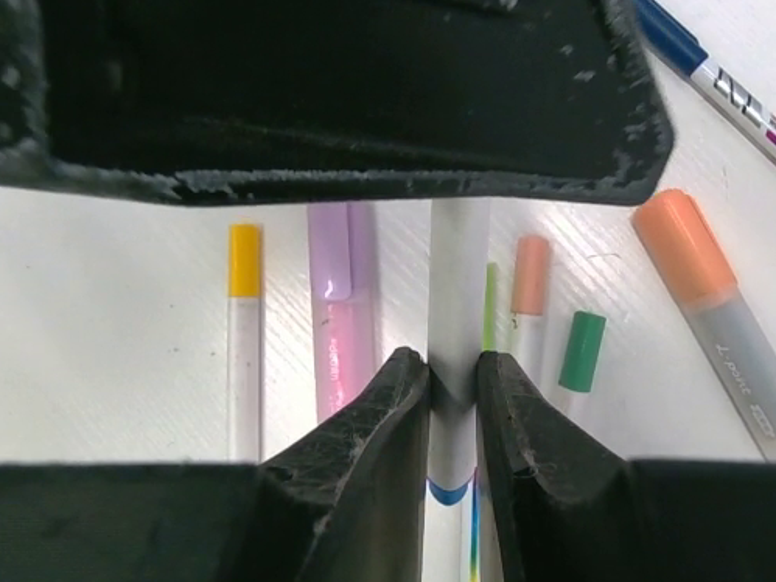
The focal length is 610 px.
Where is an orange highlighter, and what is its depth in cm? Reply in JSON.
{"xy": [674, 231], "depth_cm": 22.3}
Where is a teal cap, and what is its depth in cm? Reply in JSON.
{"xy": [587, 324], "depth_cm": 23.6}
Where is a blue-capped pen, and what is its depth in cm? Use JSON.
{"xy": [666, 35], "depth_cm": 23.4}
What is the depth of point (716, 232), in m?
0.238
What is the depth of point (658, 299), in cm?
24.0
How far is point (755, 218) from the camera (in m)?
0.237
